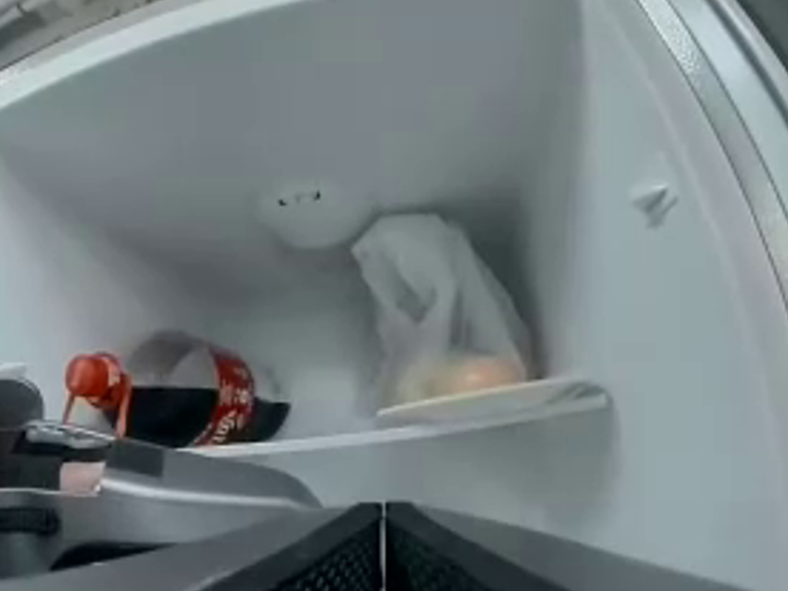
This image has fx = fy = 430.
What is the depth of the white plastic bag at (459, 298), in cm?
41.0
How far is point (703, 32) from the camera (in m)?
0.126
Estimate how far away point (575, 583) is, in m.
0.060
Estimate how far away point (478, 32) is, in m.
0.233
